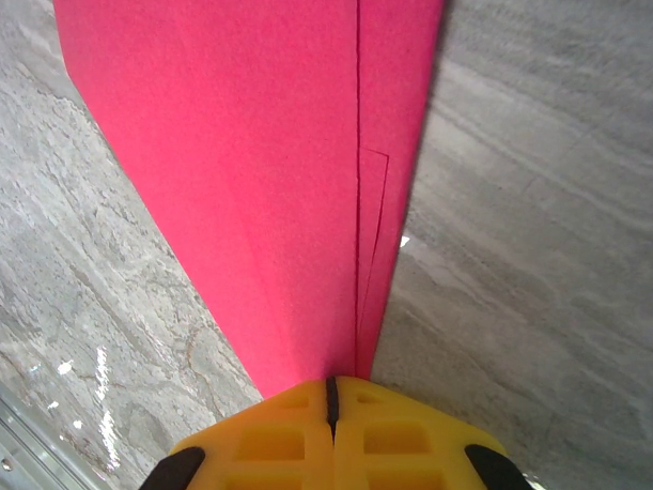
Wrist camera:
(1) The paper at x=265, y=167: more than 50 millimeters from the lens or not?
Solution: Yep.
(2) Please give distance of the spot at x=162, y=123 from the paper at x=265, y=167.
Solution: About 3.0 centimeters.
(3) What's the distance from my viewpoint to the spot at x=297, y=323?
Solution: About 9.2 centimeters.
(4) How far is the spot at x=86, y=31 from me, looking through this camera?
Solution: About 9.5 centimeters.
